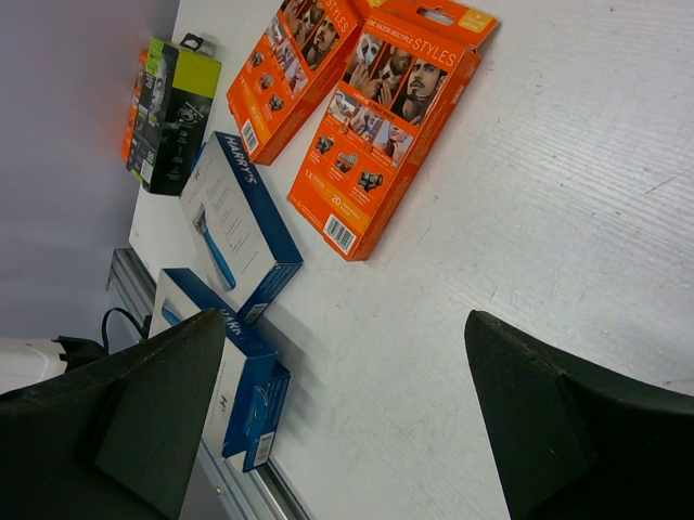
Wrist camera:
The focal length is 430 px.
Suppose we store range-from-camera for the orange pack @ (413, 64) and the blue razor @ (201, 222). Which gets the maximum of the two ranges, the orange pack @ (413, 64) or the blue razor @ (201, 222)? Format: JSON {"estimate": "the blue razor"}
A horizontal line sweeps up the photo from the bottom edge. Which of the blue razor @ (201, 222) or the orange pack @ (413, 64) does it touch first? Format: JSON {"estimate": "the blue razor"}
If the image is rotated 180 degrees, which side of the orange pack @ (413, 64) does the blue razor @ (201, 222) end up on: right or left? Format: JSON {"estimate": "right"}
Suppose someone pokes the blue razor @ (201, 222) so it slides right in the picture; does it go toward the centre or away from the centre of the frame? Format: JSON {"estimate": "toward the centre"}
